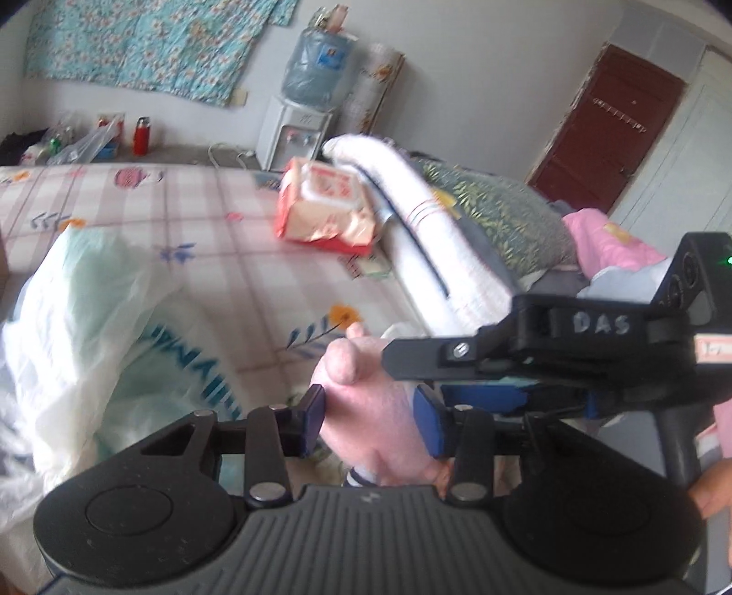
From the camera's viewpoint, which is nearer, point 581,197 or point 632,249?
point 632,249

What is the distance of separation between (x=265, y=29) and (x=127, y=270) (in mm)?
1709

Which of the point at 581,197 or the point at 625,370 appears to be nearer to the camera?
the point at 625,370

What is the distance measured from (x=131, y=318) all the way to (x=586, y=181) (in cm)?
276.1

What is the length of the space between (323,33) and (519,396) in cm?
161.4

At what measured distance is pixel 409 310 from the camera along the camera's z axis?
38.7cm

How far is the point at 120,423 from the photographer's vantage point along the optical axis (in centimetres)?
11.2

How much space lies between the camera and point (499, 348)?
0.11m

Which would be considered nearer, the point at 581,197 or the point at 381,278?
the point at 381,278

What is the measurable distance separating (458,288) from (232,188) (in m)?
0.34

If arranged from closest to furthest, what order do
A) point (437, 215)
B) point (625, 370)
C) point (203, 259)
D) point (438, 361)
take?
point (625, 370), point (438, 361), point (203, 259), point (437, 215)

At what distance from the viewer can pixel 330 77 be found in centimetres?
129.6

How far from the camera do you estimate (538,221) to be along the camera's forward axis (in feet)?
1.84

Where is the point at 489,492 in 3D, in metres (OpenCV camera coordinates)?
(0.024, 0.036, 0.060)

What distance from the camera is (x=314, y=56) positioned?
117.7 centimetres

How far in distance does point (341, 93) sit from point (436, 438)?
179.0 centimetres

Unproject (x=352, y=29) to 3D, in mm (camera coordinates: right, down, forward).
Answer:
(-91, -1427, 1265)

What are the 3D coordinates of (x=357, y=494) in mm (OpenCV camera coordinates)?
(-2, 35, 60)

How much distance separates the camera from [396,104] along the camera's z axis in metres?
1.67

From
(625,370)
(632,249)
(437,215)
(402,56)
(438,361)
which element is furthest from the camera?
(402,56)

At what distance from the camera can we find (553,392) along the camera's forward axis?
189 mm

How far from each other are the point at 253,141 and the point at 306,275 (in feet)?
5.30

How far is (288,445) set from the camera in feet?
0.32
